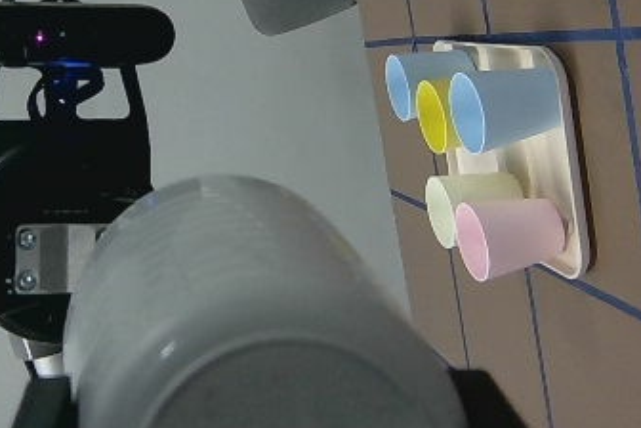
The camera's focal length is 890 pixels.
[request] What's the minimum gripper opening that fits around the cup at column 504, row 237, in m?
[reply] About 0.065 meters
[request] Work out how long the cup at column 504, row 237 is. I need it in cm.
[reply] About 9.9 centimeters
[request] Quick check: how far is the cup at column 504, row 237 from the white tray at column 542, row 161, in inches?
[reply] About 3.6 inches
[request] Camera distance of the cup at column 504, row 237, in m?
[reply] About 0.825 meters
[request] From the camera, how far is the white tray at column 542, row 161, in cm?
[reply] About 85.9 centimeters
